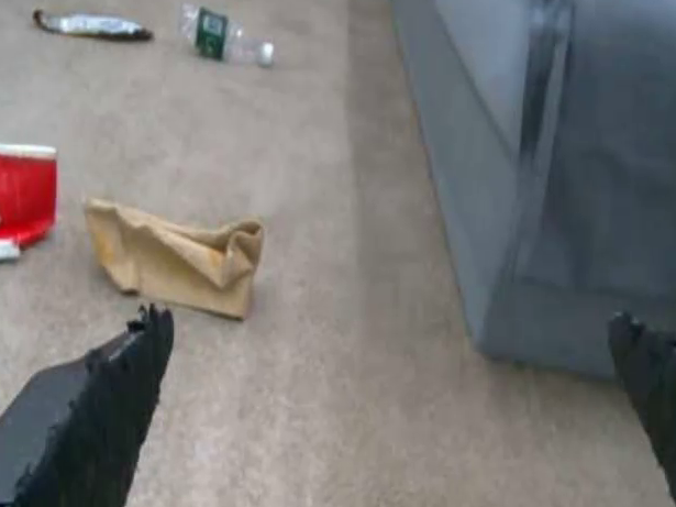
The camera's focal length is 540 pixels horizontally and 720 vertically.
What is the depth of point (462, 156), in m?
0.68
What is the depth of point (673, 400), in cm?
10.7
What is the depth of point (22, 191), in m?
0.55
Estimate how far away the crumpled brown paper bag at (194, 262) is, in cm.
56.0
